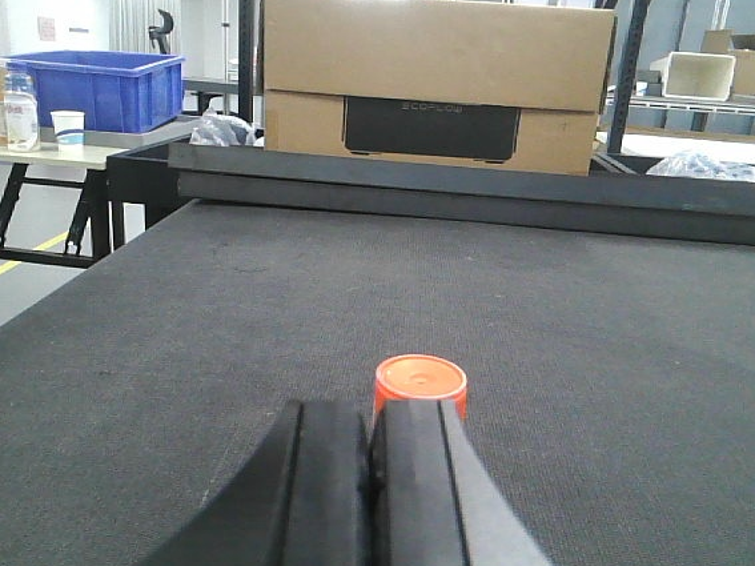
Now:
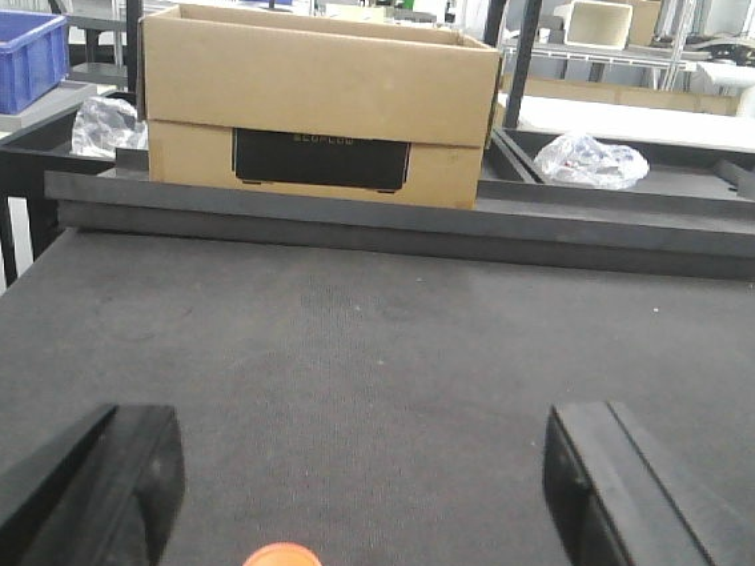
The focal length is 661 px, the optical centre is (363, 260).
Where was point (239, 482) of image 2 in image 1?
[359, 368]
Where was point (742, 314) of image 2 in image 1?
out of view
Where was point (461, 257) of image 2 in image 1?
[576, 229]
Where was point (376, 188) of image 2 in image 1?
[484, 158]
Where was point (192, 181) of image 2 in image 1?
[303, 152]
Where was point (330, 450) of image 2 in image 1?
[452, 353]
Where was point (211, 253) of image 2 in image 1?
[319, 219]
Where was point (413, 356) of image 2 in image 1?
[533, 293]
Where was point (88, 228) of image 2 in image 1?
[205, 199]
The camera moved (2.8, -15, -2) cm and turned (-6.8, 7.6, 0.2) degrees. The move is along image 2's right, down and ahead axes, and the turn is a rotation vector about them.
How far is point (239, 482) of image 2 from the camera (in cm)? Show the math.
Match in image 1: (359, 368)
Lens distortion: small
Without the rotation = (359, 368) rotated by (6.8, -7.6, -0.2) degrees = (271, 289)
Shift in y = 289 - 482 = -193 px
Pixels from centre = 289 - 260 = 29 px
Depth = (focal length * move down - pixels from centre * move ahead) / shift = (661 * (-15) - 29 * (-2)) / (-193) = (-9915 - (-58)) / (-193) = -9857 / (-193) = 51.1 cm
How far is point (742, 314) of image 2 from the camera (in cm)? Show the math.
Match in image 1: out of view, so can't triangulate
Depth by eye ≈ 89.5 cm
